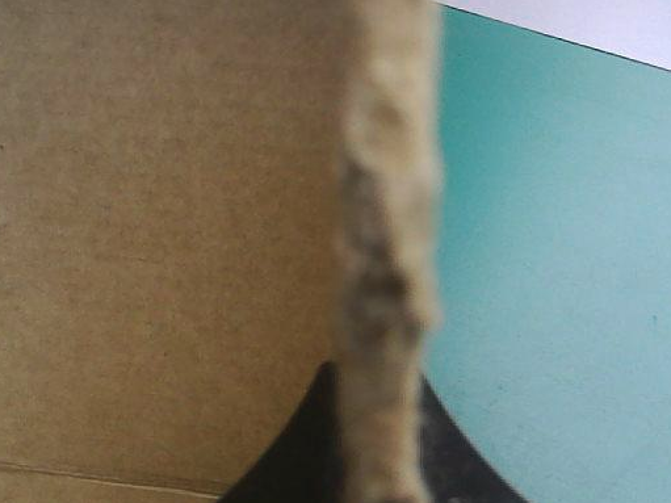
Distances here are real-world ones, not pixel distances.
> Work out how far point (491, 193) is from point (426, 357). Roughly is fine.
15 centimetres
> Along the viewing direction, how far away is point (328, 485)? Roughly is fine.
8 centimetres
> Checking: how far is point (426, 357) from my camera right now? Roughly is fine.
47 centimetres
> what depth is point (491, 193) at
Roughly is fine.
52 centimetres
> Give me the direct distance from point (571, 319) to point (328, 485). Roughly is fine.
41 centimetres
> What is the distance between point (588, 477) and point (621, 96), measured point to point? Roughly is fine.
31 centimetres
> the depth at point (621, 96)? Roughly is fine.
53 centimetres
> Checking: how far is point (588, 477) from my camera right now? Roughly is fine.
41 centimetres
